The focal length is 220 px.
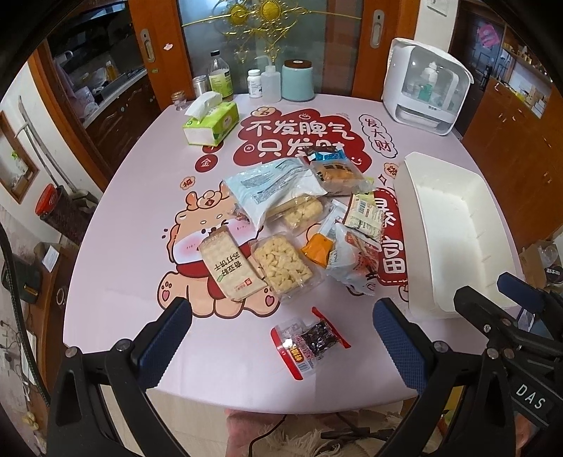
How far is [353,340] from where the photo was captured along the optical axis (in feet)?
0.913

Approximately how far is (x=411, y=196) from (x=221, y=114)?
46.2cm

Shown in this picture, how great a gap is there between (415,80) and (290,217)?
0.596 meters

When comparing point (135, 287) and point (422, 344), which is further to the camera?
point (135, 287)

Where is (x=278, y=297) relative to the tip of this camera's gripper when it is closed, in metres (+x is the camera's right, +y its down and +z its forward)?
(-0.001, 0.054, 0.183)

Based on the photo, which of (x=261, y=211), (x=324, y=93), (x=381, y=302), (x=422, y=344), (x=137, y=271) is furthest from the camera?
(x=324, y=93)

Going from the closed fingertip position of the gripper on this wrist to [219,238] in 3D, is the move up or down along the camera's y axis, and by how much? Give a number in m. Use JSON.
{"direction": "up", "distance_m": 0.034}

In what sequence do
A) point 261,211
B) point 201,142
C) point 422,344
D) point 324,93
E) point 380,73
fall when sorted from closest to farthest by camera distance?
1. point 422,344
2. point 261,211
3. point 201,142
4. point 380,73
5. point 324,93

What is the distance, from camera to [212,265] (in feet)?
1.066

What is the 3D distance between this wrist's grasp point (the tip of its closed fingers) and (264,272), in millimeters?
183

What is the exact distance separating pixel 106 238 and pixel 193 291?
0.273 metres

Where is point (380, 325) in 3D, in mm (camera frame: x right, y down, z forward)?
(53, 46, 98)

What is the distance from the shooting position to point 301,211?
1.174ft

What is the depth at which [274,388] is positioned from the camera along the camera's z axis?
24.8 cm

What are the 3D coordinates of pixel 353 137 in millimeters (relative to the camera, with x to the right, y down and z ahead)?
(194, -266, 505)

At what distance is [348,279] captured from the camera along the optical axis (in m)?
0.279

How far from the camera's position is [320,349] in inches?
10.20

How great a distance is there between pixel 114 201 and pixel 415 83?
909mm

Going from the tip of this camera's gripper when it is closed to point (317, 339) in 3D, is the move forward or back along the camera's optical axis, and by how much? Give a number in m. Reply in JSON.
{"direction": "forward", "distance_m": 0.134}

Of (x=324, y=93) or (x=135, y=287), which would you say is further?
(x=324, y=93)

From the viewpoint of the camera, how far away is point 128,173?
471 millimetres

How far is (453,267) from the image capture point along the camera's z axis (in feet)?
1.054

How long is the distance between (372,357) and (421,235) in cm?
19.8

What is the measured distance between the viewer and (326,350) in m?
0.273

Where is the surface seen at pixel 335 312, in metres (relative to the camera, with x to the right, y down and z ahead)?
(0.083, 0.110, 0.301)

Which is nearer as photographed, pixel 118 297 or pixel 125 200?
pixel 118 297
